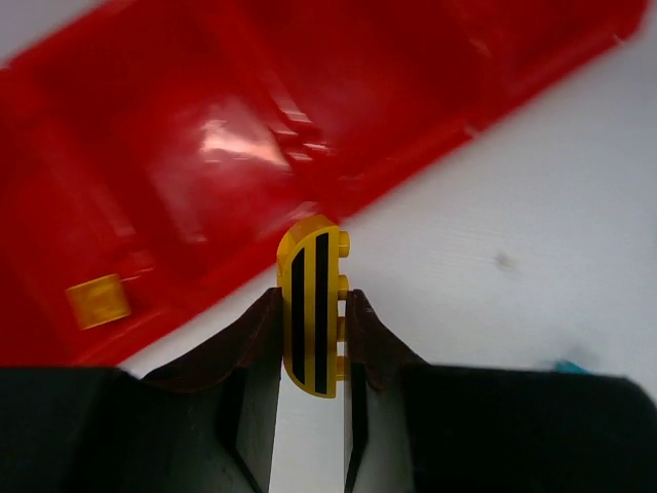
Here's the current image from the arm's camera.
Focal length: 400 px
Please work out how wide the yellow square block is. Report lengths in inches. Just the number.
1.5
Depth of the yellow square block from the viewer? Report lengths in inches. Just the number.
11.1
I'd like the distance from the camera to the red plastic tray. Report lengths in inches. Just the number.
11.6
